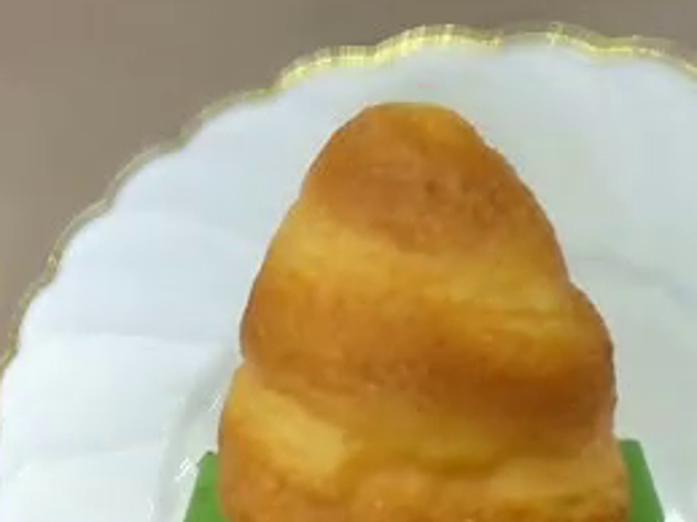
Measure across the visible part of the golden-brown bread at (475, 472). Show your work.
True size ≈ 5.1 cm
Endpoints: (217, 464), (626, 477)
Apparent size = √((626 - 217)² + (477 - 464)²) = 409 px
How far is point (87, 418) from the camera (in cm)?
19.6
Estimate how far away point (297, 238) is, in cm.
11.4
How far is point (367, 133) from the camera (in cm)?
11.3
